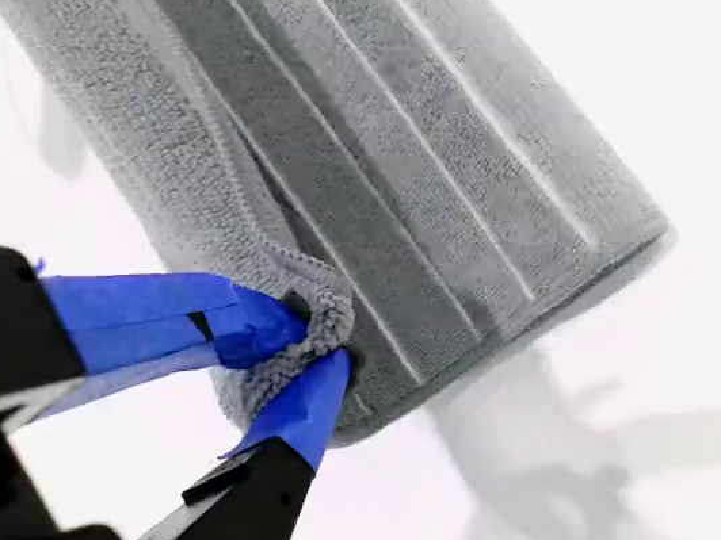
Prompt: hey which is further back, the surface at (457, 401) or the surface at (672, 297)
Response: The surface at (457, 401) is further away.

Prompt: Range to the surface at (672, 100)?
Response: 15.9 cm.

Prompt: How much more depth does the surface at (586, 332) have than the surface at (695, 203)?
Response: The gap is 2.4 cm.

